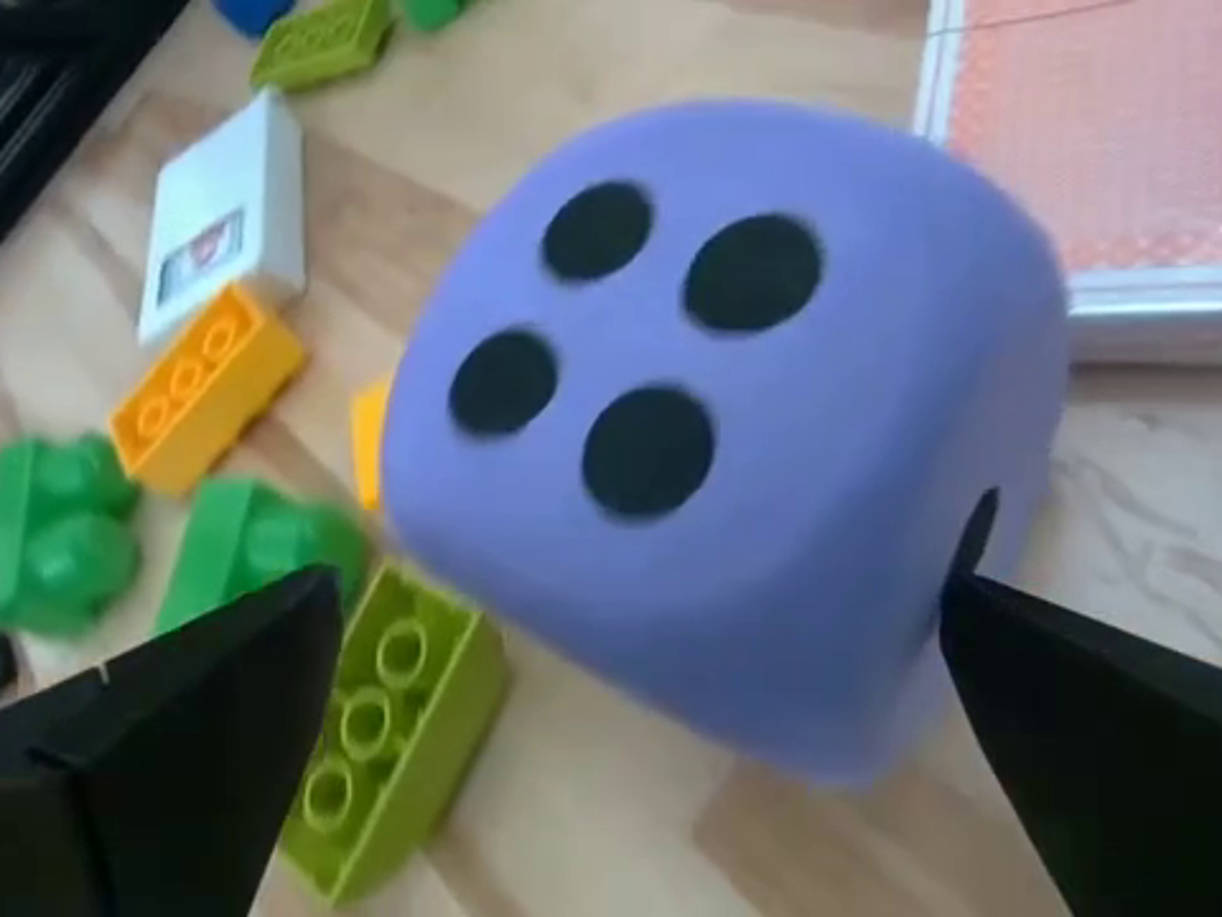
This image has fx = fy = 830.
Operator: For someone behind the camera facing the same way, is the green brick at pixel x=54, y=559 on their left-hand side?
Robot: yes
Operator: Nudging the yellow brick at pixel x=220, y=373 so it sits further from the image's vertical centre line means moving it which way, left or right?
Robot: left
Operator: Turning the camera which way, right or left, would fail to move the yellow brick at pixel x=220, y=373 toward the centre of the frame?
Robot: right
